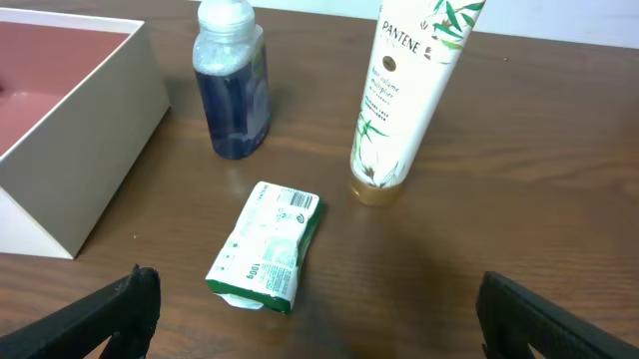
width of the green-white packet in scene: 51mm
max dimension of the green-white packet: 87mm
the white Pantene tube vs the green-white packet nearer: the white Pantene tube
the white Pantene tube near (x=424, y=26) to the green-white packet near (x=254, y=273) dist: 168mm
